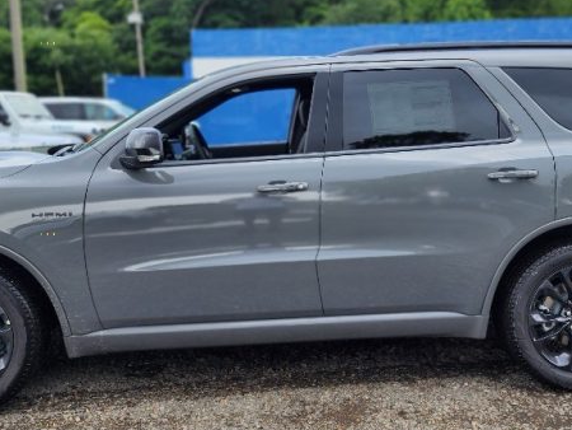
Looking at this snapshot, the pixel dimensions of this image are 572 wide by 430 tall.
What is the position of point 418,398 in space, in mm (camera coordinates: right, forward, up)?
(714, 3321, -980)

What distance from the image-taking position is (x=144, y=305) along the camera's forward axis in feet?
10.5

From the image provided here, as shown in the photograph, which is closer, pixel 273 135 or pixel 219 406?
pixel 219 406

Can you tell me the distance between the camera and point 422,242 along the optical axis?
10.5ft

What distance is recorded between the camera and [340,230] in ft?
10.4

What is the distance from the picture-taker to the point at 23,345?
3.19 metres

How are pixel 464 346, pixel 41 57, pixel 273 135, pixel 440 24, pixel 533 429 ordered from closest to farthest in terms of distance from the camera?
pixel 533 429, pixel 464 346, pixel 273 135, pixel 440 24, pixel 41 57

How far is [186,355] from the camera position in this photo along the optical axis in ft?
13.0

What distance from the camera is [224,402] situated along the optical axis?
10.9 ft

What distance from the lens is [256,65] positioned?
3.35 m

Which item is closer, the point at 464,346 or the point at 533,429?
the point at 533,429

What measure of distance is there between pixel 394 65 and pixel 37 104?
1169 centimetres

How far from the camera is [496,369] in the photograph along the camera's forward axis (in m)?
3.64

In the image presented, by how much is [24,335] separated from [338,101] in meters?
2.05

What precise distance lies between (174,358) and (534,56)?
9.29ft

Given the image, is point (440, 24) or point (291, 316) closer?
point (291, 316)

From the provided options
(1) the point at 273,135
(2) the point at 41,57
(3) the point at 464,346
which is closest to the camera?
(3) the point at 464,346

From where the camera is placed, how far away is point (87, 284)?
316 centimetres

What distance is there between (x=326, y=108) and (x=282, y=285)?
0.98 metres

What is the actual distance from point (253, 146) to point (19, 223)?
1.80 metres

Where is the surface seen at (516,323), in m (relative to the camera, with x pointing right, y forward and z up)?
(1.23, 3.27, -0.58)

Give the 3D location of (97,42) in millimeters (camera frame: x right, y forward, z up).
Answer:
(-14533, 45866, 13289)

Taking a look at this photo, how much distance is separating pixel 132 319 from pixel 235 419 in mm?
733
